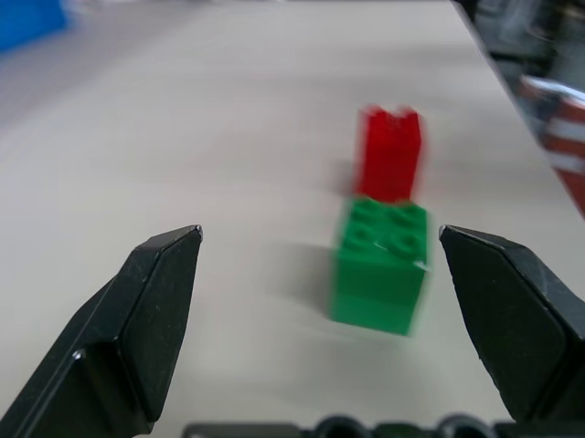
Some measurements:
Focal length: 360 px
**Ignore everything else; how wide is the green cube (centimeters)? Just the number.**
2.8

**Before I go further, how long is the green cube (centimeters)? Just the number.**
4.5

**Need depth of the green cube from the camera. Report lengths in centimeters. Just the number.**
11.4

